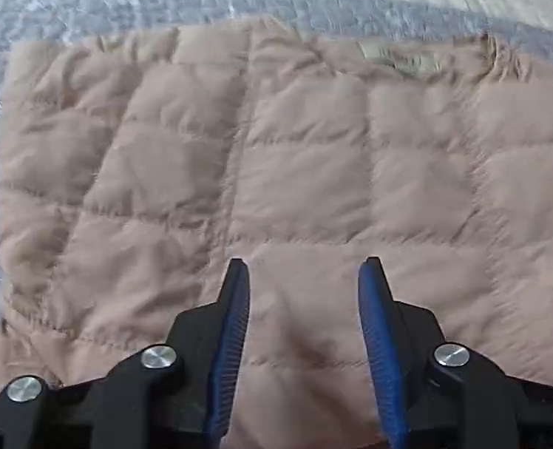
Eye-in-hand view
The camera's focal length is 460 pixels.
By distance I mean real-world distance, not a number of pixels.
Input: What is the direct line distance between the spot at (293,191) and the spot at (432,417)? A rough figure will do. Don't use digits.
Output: fifteen centimetres
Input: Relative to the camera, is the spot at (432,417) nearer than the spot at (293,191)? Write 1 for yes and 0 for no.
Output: 1
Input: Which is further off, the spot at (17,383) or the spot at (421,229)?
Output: the spot at (421,229)
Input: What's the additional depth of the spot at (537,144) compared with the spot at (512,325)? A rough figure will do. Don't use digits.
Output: six centimetres
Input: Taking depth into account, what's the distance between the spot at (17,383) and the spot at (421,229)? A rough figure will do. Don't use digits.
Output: eighteen centimetres
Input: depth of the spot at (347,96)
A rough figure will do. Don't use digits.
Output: twenty-five centimetres
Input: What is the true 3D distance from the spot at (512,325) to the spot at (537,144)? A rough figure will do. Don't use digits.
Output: twelve centimetres
